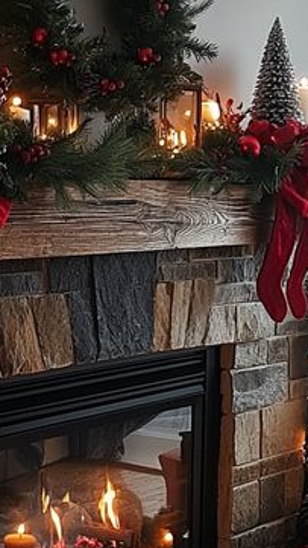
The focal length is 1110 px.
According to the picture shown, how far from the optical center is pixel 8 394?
274cm

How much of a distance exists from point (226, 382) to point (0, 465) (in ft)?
2.94

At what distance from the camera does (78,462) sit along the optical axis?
3081 mm

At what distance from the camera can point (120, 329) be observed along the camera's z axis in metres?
2.97

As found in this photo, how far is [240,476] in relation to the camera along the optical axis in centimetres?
347

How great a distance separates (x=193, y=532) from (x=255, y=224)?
97 cm

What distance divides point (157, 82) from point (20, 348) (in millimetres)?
880

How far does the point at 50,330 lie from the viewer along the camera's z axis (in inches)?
109

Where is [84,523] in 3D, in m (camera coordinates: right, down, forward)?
(-0.20, 0.72, 3.16)

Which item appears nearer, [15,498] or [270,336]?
[15,498]

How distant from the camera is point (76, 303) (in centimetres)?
283

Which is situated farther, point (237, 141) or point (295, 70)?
point (295, 70)

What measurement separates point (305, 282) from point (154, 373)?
82 cm

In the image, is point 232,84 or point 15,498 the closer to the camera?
point 15,498

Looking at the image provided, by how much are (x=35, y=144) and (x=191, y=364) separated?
1.17 meters

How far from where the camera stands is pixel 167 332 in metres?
3.14

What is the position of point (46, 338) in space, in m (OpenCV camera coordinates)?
(-0.27, 0.16, 2.75)

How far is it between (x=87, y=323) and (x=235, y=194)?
631mm

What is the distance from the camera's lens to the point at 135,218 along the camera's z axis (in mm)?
2868

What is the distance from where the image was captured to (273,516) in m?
3.64

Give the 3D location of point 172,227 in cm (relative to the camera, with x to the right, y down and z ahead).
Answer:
(5, -12, 300)
